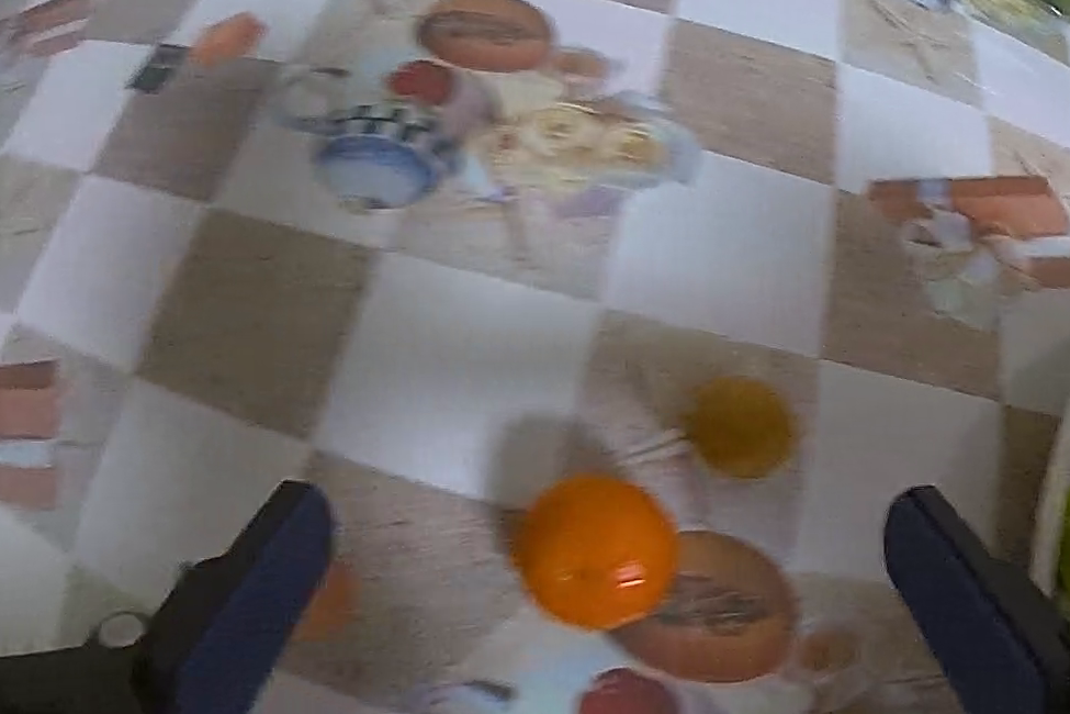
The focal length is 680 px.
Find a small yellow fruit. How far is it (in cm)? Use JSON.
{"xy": [739, 426], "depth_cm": 16.2}
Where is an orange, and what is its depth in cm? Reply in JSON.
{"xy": [594, 548], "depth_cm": 13.8}
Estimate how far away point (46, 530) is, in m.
0.146
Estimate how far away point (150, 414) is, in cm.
16.7
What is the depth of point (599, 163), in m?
0.213
